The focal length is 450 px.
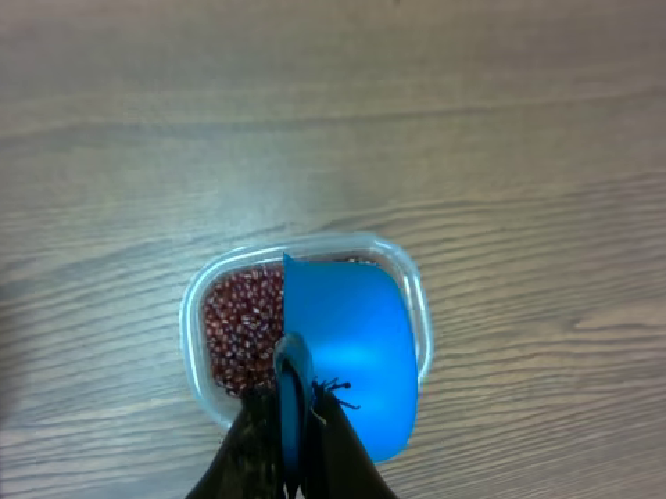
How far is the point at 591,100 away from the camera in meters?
0.447

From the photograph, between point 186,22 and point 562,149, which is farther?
point 562,149

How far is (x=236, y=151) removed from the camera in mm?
365

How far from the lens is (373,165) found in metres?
0.390

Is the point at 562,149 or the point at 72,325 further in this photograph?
the point at 562,149

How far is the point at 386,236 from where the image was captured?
0.384m

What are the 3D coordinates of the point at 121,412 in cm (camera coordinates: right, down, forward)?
(-15.7, 12.1, 32.3)

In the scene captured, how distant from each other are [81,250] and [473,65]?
37.7 centimetres

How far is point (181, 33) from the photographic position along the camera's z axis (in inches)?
14.45

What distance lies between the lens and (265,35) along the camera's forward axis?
1.257 ft

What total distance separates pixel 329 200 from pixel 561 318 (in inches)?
9.11

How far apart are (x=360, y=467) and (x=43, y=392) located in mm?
339

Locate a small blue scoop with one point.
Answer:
(351, 345)

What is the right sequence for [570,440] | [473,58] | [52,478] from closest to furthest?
[52,478] < [570,440] < [473,58]

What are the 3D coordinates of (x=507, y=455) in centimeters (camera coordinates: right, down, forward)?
(14.5, 17.3, 38.5)

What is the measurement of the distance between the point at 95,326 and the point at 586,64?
0.504 metres

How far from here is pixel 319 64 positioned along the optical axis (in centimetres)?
39.1

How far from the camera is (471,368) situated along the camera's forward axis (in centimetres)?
38.7
